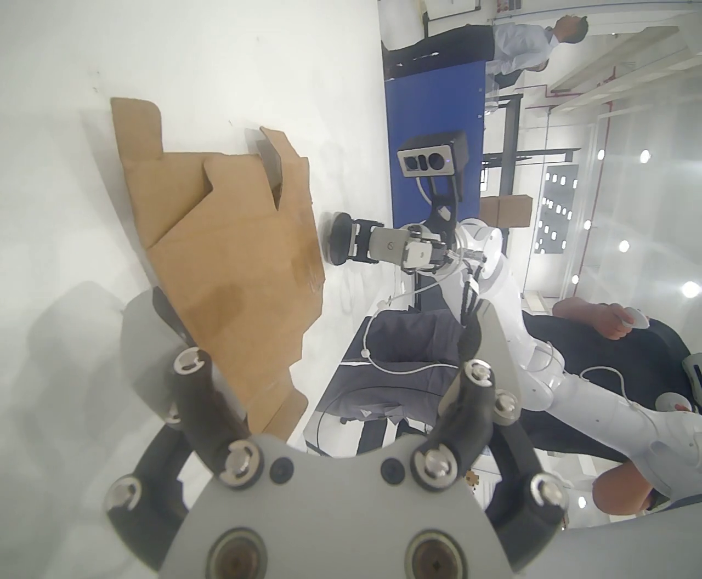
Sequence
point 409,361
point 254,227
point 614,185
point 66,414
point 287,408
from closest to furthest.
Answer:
point 66,414
point 254,227
point 287,408
point 409,361
point 614,185

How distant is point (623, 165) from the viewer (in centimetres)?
429.1

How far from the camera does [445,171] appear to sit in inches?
10.15

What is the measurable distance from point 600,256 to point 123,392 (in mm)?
7062

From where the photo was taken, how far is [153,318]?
83mm

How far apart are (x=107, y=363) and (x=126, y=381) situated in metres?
0.013

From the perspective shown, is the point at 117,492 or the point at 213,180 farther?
the point at 213,180

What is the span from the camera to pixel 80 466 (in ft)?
0.321

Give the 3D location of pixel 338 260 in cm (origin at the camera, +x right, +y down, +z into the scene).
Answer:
(-0.3, -3.3, 30.4)

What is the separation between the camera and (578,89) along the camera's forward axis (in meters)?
4.829

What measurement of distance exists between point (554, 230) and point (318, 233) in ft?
20.922

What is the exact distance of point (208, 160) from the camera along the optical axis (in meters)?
0.135

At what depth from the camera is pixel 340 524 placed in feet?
0.160

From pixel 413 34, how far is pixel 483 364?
16.818 ft

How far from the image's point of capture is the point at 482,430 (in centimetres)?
6.6

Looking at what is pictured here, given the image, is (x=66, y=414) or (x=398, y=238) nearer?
(x=66, y=414)

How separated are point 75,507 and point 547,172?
6.479m

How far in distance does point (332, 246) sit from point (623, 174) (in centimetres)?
680.0

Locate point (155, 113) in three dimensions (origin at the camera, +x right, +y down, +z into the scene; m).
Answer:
(-0.083, -0.078, 0.111)

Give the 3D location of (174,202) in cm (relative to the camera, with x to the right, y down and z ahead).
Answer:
(-7.9, -4.2, 12.3)

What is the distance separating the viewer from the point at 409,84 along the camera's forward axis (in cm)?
52.2

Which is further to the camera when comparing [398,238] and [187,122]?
[398,238]

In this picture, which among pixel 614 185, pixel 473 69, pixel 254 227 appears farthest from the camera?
pixel 614 185
